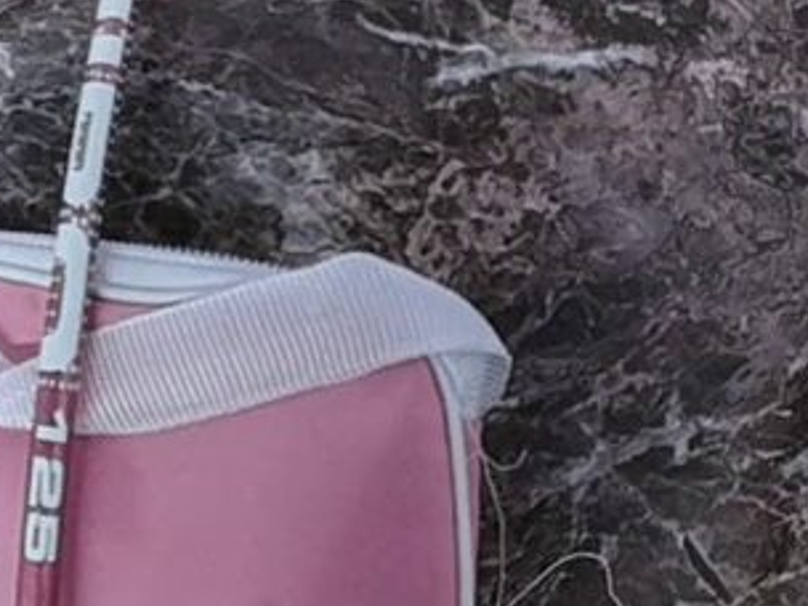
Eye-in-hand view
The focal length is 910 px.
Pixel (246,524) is 1.5 cm above the tabletop.
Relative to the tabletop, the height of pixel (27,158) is 0.0 cm.
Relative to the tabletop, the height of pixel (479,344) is 2.0 cm.
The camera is 15.7 cm above the tabletop.
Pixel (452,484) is 2.2 cm above the tabletop.
